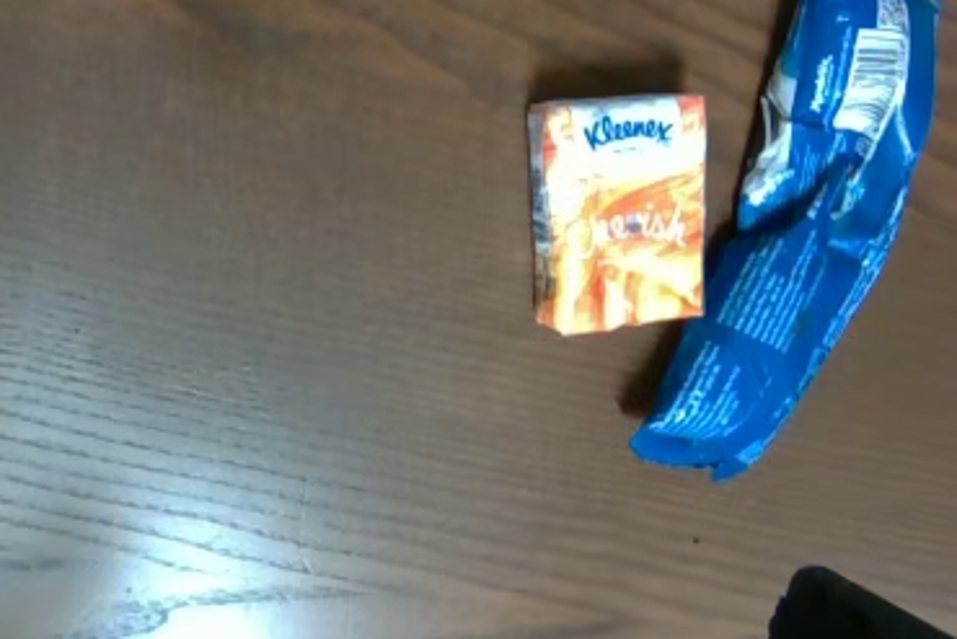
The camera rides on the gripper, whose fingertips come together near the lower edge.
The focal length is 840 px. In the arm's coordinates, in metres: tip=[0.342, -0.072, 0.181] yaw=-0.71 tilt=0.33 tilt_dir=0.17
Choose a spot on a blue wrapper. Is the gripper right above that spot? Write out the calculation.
Blue wrapper: at (847, 94)
Where the gripper would land: (241, 302)
Gap right in the picture ≈ 0.192 m
Gap up in the picture ≈ 0.070 m
Picture right, in the arm's axes = (cos(yaw), sin(yaw)) = (cos(-0.71), sin(-0.71)) = (0.758, -0.652)
Picture up, in the arm's axes = (-sin(yaw), cos(yaw)) = (0.652, 0.758)
Move = gap right * picture right + gap up * picture up = 0.192 * (0.758, -0.652) + 0.070 * (0.652, 0.758) = (0.191, -0.072) m
Goal = tip + move = (0.342, -0.072) + (0.191, -0.072) = (0.533, -0.144) m
Distance to move = sqrt(0.191^2 + (-0.072)^2) = 0.204 m
Lined up (within 0.02 m)? 0.204 >= 0.02, so no
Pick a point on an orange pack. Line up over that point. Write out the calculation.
Orange pack: at (616, 148)
Where the gripper would land: (241, 302)
Gap right in the picture ≈ 0.113 m
Gap up in the picture ≈ 0.051 m
Picture right, in the arm's axes = (cos(yaw), sin(yaw)) = (cos(-0.71), sin(-0.71)) = (0.758, -0.652)
Picture up, in the arm's axes = (-sin(yaw), cos(yaw)) = (0.652, 0.758)
Move = gap right * picture right + gap up * picture up = 0.113 * (0.758, -0.652) + 0.051 * (0.652, 0.758) = (0.119, -0.035) m
Goal = tip + move = (0.342, -0.072) + (0.119, -0.035) = (0.461, -0.107) m
Distance to move = sqrt(0.119^2 + (-0.035)^2) = 0.124 m
Lined up already (within 0.02 m)? 0.124 >= 0.02, so no
